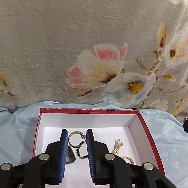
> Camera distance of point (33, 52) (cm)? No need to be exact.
Maybe 31 cm.
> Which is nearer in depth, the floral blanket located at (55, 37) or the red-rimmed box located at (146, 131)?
I'd say the floral blanket.
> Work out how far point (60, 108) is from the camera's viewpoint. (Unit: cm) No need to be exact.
Somewhere near 37 cm.
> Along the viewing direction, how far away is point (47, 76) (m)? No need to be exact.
Approximately 0.38 m.
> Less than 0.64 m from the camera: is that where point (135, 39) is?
Yes.
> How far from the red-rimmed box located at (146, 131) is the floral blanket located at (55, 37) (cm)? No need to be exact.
About 38 cm, straight-line.
